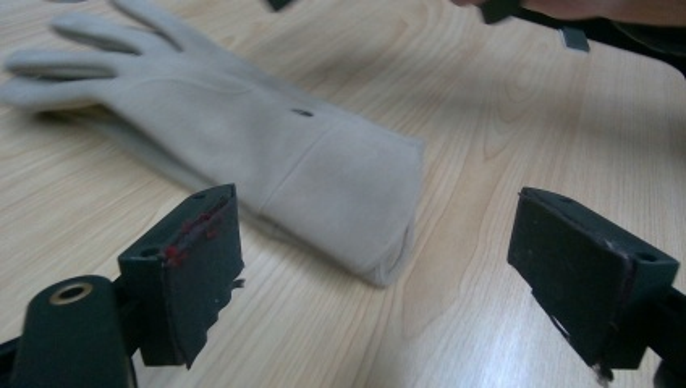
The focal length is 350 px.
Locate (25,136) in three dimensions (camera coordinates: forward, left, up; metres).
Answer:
(0.195, 0.177, 0.032)

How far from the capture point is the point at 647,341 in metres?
0.067

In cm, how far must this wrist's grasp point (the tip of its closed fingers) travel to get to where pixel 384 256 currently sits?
5.1

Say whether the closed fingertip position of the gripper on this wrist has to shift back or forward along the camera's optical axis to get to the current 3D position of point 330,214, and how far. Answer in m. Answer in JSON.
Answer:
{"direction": "forward", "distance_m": 0.050}

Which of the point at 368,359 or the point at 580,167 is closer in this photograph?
the point at 368,359

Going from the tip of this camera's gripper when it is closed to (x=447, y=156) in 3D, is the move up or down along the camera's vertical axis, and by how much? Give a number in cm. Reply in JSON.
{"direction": "up", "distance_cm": 3.0}

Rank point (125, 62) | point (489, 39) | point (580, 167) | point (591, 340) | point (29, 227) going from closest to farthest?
point (591, 340) < point (29, 227) < point (125, 62) < point (580, 167) < point (489, 39)

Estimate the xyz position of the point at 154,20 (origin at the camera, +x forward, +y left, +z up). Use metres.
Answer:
(0.201, 0.108, 0.101)

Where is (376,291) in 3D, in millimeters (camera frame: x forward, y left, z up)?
(152, -15, -43)

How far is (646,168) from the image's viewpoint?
225 mm

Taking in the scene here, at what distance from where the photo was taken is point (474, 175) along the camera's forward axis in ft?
0.677

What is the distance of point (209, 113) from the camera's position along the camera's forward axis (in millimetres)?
182

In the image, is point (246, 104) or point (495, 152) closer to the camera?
point (246, 104)

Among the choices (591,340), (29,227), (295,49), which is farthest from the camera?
(295,49)

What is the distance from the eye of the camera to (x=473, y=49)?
0.311 meters

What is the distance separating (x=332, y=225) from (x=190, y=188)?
3.08 inches

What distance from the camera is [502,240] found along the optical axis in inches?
6.97

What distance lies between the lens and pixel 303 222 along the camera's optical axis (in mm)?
162

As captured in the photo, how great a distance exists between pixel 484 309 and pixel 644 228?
11.6cm

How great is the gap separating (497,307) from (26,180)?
23.4cm

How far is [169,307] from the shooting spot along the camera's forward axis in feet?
0.213

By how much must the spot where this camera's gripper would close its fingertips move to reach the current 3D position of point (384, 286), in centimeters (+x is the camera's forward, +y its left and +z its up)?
(4.2, -0.8, -3.4)

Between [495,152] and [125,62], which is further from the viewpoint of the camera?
[495,152]

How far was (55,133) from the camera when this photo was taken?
198 mm

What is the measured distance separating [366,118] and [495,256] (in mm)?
116

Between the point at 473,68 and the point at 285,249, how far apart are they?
226 mm

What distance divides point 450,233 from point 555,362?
68mm
